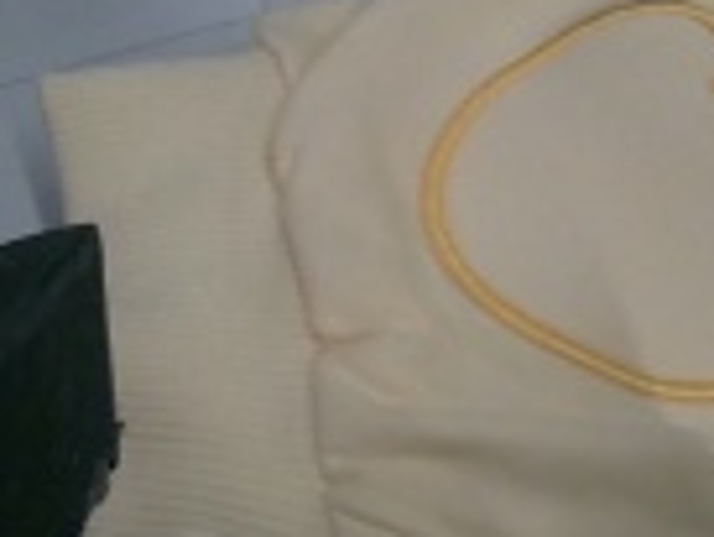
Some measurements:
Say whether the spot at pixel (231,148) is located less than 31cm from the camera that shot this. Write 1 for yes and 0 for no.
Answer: 1
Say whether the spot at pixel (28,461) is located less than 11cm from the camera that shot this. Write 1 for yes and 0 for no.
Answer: 1
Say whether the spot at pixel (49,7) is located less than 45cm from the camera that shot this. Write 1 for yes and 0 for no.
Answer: 1
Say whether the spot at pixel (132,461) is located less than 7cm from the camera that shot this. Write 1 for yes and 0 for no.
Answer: 0
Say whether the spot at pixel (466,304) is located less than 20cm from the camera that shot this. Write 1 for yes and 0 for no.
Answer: 1
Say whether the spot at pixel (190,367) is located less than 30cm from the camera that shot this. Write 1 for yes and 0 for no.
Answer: 1
